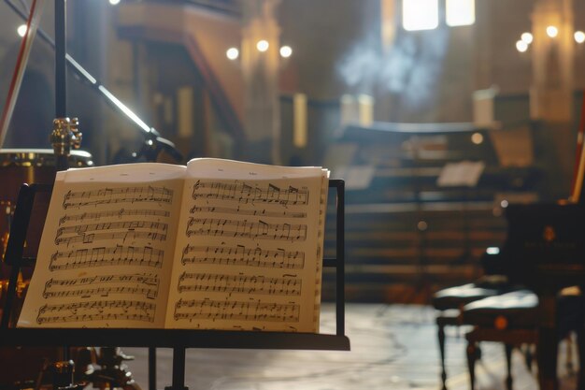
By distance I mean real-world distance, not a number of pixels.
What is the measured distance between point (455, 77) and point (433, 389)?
1434cm

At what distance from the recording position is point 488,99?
50.9ft

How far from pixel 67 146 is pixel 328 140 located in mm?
14385

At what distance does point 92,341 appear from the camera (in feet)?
6.27

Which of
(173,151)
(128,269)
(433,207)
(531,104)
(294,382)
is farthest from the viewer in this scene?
(531,104)

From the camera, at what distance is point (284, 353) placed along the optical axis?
20.9 feet

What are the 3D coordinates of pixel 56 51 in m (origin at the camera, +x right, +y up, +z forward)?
(-0.75, 0.45, 2.68)

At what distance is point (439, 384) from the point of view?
4996 millimetres

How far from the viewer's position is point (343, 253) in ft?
6.59

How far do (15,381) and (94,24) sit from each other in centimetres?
682

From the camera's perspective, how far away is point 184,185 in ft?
6.70

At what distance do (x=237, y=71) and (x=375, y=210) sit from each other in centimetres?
617

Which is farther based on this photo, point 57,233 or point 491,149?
point 491,149

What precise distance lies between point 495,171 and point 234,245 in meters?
11.4

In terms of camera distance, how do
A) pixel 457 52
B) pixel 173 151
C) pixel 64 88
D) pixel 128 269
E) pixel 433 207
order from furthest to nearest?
pixel 457 52
pixel 433 207
pixel 173 151
pixel 64 88
pixel 128 269

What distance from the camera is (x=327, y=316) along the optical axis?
8.39 m

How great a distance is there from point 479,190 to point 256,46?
19.3ft

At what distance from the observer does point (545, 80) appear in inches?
576

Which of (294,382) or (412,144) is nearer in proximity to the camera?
(294,382)

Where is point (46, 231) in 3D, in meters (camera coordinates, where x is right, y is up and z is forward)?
(-0.60, -0.09, 2.06)

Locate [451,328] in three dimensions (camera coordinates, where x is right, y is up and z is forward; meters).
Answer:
(1.51, -1.27, 8.00)

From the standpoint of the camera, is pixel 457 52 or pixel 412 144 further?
pixel 457 52

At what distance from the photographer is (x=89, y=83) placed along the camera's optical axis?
9.81 ft
